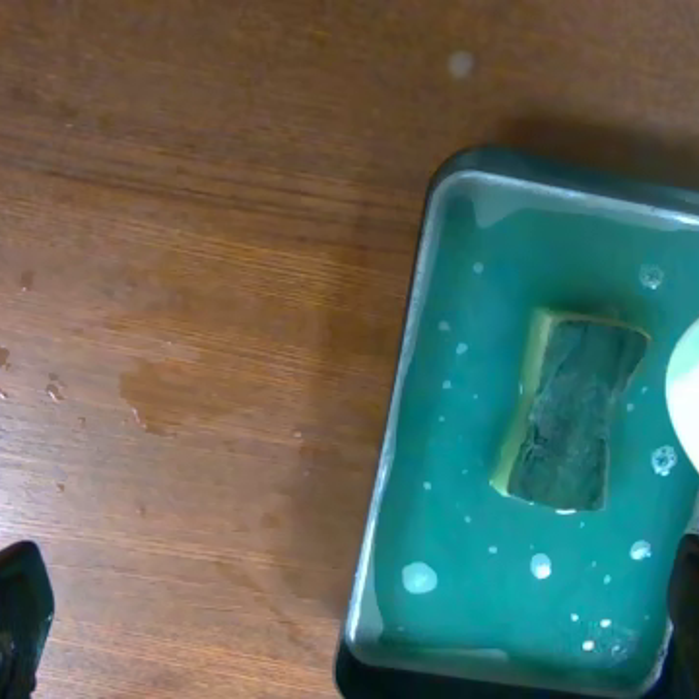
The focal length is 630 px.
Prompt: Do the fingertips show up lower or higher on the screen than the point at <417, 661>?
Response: higher

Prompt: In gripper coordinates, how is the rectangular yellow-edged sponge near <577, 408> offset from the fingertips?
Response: right 10.0 cm / down 8.3 cm / forward 18.4 cm

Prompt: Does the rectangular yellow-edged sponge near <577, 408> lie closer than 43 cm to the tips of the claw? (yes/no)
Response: yes

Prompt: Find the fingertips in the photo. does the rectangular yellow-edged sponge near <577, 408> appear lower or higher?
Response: higher

